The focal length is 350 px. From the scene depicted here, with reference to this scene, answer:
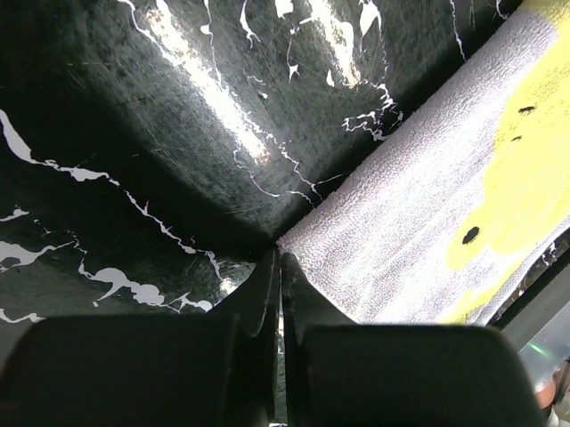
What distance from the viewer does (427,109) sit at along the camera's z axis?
15.0 centimetres

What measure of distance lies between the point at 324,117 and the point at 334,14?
0.034 meters

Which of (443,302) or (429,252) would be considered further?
(443,302)

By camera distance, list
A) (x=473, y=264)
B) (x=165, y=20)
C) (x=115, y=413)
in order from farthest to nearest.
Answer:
1. (x=473, y=264)
2. (x=165, y=20)
3. (x=115, y=413)

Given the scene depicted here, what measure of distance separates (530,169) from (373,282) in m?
0.129

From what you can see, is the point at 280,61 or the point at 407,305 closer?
the point at 280,61

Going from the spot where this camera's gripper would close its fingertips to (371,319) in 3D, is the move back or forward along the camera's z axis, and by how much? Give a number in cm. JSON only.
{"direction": "forward", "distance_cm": 5.1}

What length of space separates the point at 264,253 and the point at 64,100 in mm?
90

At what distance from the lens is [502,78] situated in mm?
152

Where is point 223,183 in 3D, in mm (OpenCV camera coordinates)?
(-22, -12, 123)

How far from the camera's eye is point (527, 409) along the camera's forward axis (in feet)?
0.097

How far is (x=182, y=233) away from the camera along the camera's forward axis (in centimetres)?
12.5

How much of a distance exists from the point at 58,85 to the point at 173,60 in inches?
1.17

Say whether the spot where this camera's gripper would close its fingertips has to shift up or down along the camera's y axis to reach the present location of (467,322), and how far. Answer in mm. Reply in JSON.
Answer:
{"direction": "down", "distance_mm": 69}

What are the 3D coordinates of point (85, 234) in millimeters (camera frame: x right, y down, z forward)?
(-63, 5, 107)

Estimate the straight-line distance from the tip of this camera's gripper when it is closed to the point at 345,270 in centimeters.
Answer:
3.4

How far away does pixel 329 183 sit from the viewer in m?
0.149

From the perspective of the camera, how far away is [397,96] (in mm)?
144

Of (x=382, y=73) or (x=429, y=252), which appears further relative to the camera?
(x=429, y=252)

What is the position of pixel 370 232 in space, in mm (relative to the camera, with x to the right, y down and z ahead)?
(39, 7, 161)

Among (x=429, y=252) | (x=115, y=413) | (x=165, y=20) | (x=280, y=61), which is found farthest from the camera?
(x=429, y=252)

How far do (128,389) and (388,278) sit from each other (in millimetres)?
176

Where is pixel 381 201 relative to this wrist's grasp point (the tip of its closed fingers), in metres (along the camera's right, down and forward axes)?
(0.044, -0.026, 0.005)

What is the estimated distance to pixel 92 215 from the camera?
0.105m

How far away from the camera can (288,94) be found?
0.391 ft

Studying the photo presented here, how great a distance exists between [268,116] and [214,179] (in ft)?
0.094

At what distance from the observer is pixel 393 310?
209 mm
